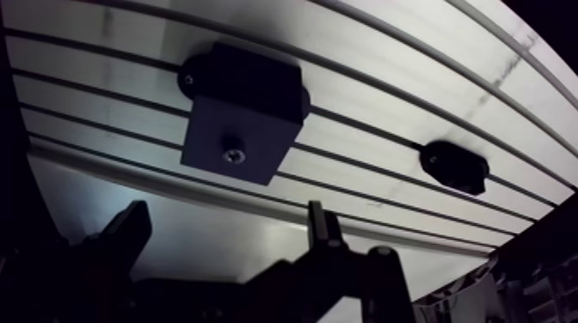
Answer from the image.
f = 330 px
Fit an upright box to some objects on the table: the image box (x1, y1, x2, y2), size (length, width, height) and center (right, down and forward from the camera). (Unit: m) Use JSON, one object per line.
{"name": "small black plastic part", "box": [177, 42, 311, 186], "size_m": [0.111, 0.072, 0.077], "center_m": [-0.038, -0.038, 0.253]}

